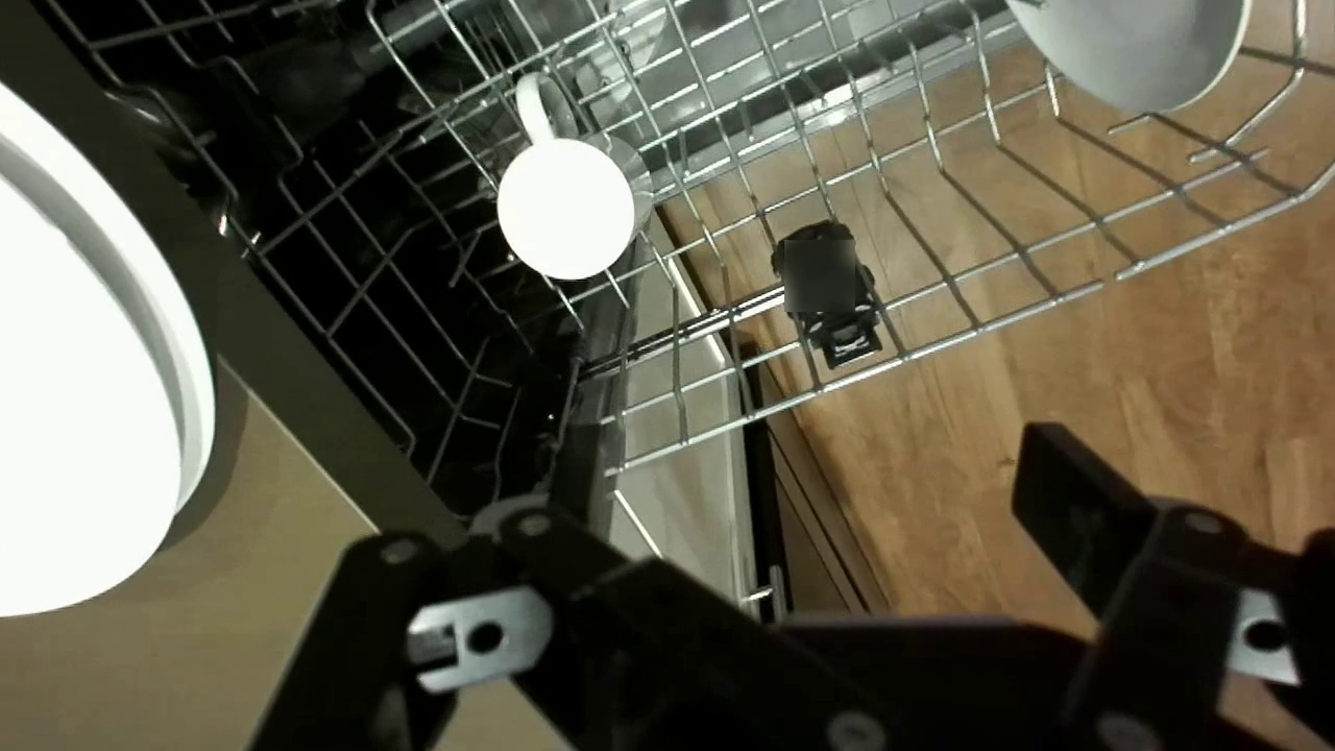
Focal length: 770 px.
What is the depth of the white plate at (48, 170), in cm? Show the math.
Actual span ≈ 11.0 cm
Edge pixels: (19, 97), (209, 454)
Span in pixels = √((209 - 19)² + (454 - 97)²) = 404 px
Depth = focal length · actual span / span in pixels = 770 · 11.0 / 404 = 21.0 cm
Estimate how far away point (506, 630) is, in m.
0.115
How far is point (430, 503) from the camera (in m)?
0.321
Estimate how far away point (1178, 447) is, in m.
1.398
